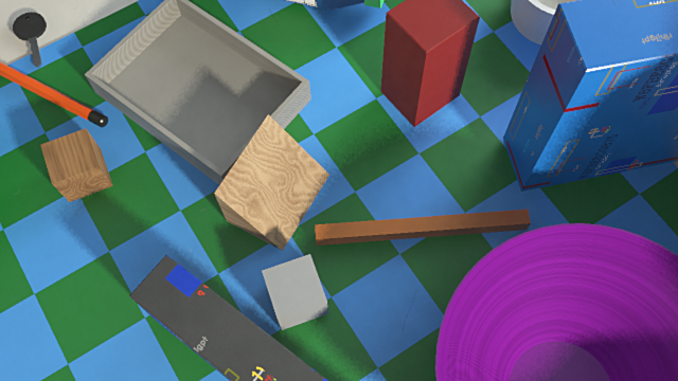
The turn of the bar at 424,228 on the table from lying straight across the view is 4 degrees.
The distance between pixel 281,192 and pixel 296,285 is 8 cm.
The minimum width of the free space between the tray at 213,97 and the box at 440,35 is 6 cm.
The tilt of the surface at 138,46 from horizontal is 89 degrees.
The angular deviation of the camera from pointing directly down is 24 degrees.
